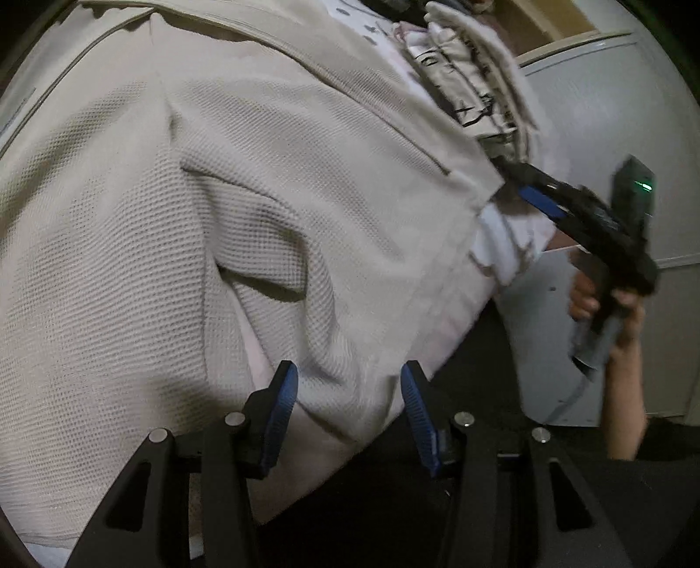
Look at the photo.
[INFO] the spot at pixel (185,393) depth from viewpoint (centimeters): 8.5
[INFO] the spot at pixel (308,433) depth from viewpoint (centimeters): 13.0
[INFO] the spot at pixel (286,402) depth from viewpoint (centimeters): 9.2
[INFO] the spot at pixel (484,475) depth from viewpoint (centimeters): 4.9
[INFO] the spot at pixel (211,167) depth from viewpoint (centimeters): 9.6
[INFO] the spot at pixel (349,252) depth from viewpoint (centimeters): 15.5
